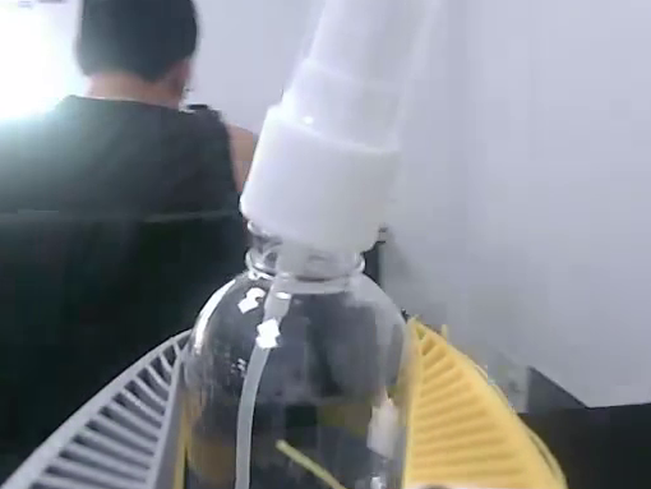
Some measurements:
How much distance separates the camera from the point at (98, 118)? No need to be exact.
=> 72 cm
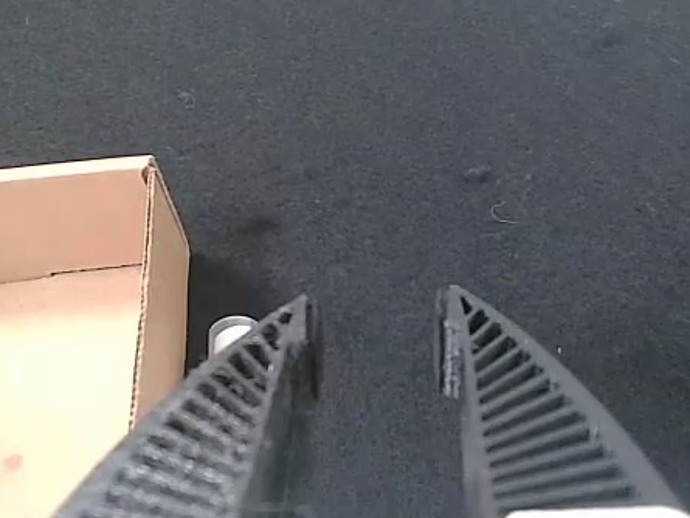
How much distance separates the camera from the point at (363, 233)? No need to be exact.
=> 27 cm
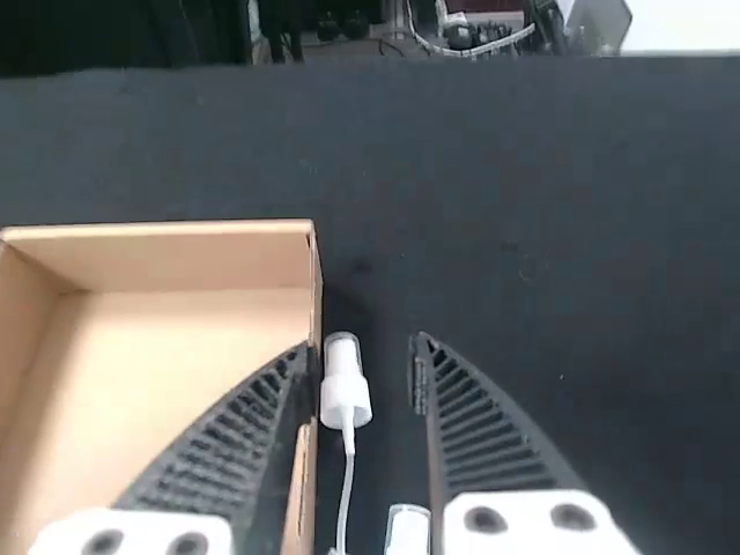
How much distance separates the camera from the point at (147, 182)? No need to be exact.
=> 33 cm
